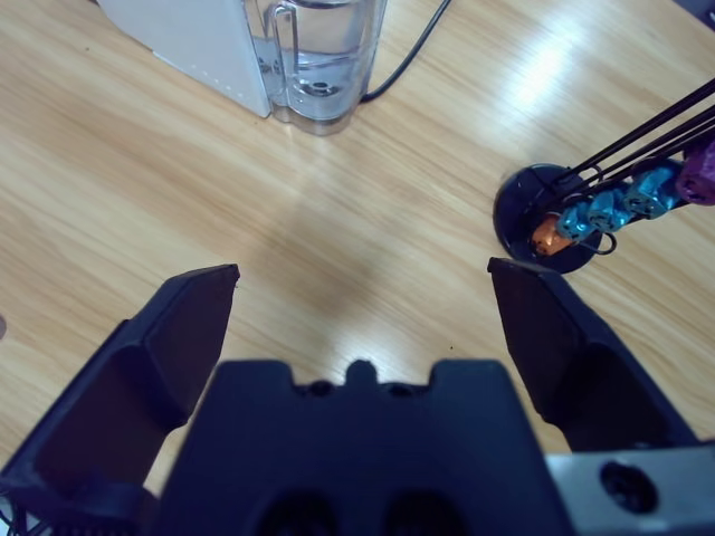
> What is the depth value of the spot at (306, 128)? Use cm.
Close to 30.8 cm.
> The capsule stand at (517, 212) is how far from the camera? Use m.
Estimated at 0.319 m.
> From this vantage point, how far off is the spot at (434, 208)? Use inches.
About 12.6 in.
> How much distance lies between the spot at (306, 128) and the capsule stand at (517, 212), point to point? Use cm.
roughly 21.5 cm
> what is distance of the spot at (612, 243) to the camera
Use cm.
It's 30.4 cm away.
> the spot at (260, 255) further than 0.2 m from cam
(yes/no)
Yes
